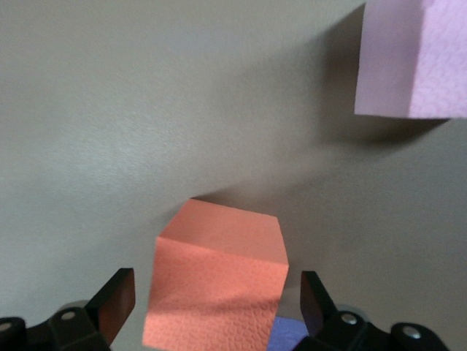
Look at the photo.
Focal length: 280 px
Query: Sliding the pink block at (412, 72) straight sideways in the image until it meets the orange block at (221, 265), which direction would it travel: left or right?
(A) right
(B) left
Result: (B)
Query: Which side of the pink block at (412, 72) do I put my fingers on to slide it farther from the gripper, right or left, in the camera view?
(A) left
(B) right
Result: (A)
